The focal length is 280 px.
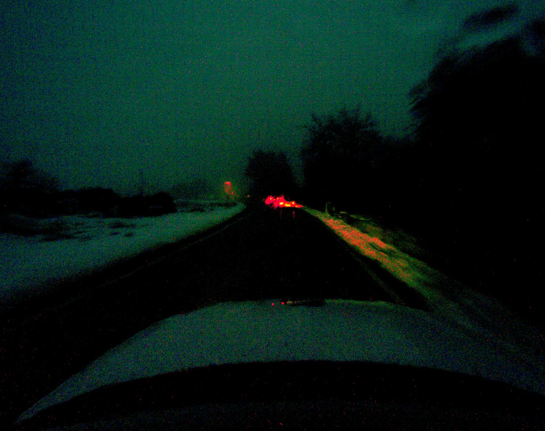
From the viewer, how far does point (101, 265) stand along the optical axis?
21.4 feet

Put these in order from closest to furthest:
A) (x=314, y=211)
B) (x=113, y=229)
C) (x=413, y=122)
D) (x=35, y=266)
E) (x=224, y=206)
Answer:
1. (x=413, y=122)
2. (x=35, y=266)
3. (x=113, y=229)
4. (x=314, y=211)
5. (x=224, y=206)

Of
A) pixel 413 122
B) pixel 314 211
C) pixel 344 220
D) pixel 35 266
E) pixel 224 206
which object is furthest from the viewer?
pixel 224 206

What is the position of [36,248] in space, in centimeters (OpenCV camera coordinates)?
(-655, 86, 862)

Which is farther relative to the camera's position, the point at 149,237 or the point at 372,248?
the point at 149,237

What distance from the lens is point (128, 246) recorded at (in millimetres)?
8693

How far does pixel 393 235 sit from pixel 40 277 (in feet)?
25.0

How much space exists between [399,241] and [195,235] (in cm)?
790

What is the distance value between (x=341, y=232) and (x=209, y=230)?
6.18 m

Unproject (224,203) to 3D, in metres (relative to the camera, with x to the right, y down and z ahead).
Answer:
(-5.46, -1.55, 33.74)

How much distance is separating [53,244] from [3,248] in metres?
1.08

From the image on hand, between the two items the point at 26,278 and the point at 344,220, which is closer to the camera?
the point at 26,278

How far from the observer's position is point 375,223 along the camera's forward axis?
8.98 metres

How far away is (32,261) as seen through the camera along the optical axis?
7385mm

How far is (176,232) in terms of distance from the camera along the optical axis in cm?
1174

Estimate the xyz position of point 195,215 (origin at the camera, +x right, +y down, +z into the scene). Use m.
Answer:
(-5.00, -0.03, 19.34)

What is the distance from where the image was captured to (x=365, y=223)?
9767 mm

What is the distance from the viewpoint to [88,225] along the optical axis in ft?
45.2

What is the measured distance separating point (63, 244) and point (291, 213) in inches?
773

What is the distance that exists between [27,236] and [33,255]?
136 inches

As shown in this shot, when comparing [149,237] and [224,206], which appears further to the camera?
[224,206]

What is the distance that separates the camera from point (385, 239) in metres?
7.63

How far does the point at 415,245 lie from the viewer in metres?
5.79
